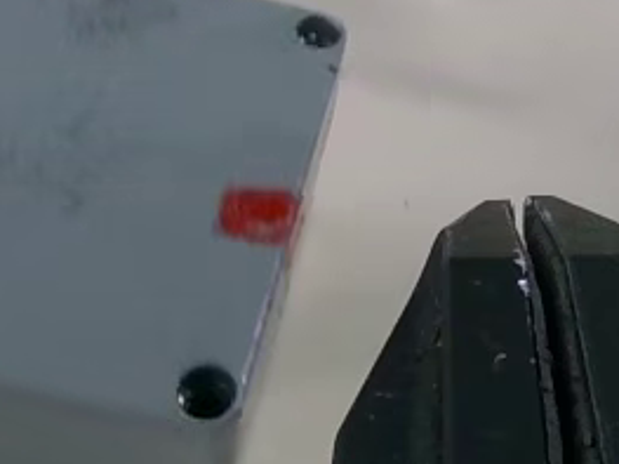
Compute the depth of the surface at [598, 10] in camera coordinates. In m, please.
0.243
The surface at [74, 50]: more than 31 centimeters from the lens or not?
No
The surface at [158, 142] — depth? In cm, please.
13.6
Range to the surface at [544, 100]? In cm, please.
22.4
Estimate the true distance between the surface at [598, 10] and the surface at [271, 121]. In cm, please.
13.9
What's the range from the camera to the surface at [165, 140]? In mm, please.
137
